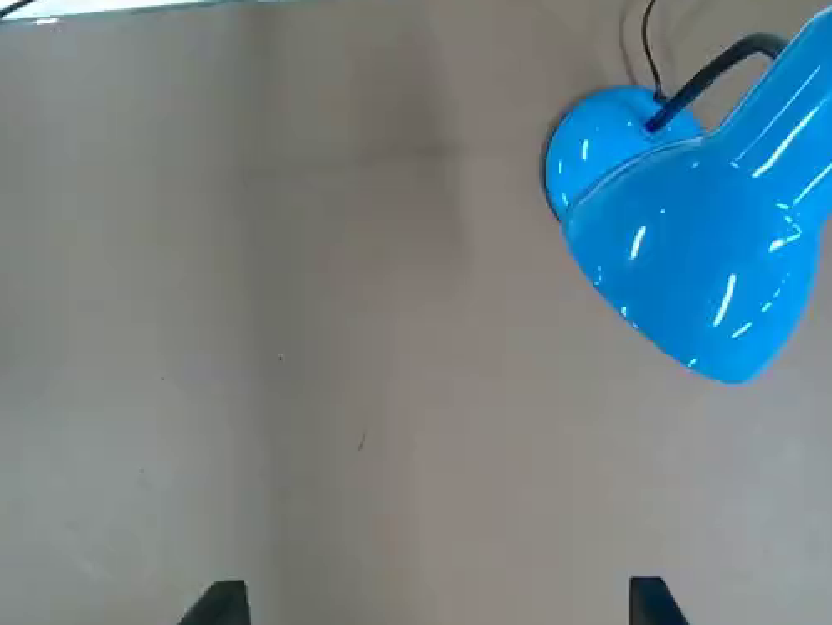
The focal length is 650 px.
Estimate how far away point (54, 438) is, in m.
0.559
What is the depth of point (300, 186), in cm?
55.2
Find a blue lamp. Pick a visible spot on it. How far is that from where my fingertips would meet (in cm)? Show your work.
Where the fingertips would meet: pixel (445, 583), depth ≈ 15.6 cm
Blue lamp: pixel (692, 227), depth ≈ 22.8 cm
Ahead = object depth − fingertip depth = 22.8 − 15.6 = 7.2 cm
Right of the fingertips ≈ 8.3 cm
Down from the fingertips ≈ -10.0 cm
Straight-line distance = √(ahead² + right² + down²) = √(7.2² + 8.3² + (-10.0)²) = 14.9 cm
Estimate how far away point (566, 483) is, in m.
0.563
